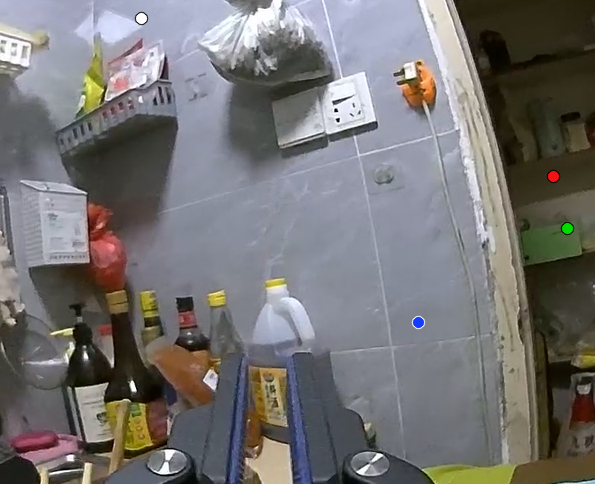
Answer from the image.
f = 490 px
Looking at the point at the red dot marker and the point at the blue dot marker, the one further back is the point at the red dot marker.
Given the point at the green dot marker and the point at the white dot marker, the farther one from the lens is the point at the green dot marker.
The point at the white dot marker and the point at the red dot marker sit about 1.600 m from each other.
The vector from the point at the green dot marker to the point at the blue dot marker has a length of 1.216 m.
